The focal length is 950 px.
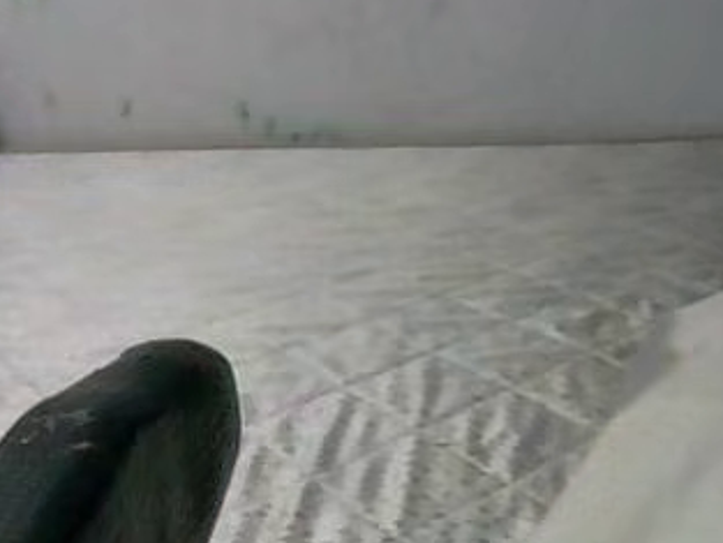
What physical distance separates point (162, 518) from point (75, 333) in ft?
2.87

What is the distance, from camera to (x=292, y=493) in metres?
0.66

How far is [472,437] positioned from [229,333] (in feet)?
0.95

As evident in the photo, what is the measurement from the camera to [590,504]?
1.280 ft

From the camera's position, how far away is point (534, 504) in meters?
0.62

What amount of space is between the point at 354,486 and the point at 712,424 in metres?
0.32

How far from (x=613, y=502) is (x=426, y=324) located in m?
0.50

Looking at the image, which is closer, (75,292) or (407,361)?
(407,361)

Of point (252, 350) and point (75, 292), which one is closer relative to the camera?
point (252, 350)

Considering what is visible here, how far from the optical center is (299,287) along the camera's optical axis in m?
0.97

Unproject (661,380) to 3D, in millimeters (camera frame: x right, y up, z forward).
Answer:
(156, -56, 472)

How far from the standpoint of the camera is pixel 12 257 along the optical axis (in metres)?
1.11

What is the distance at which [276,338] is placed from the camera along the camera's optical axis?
2.868ft

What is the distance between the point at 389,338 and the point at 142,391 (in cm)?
77.5

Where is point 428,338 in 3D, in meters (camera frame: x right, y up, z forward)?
(0.061, -0.061, 0.850)

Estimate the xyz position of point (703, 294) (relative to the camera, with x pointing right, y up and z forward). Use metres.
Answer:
(0.331, -0.022, 0.880)

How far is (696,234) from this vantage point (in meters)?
1.02

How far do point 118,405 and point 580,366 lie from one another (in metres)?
0.74

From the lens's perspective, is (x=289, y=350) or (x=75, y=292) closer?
(x=289, y=350)

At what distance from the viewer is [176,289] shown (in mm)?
993

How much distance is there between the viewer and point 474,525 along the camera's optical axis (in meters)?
0.60
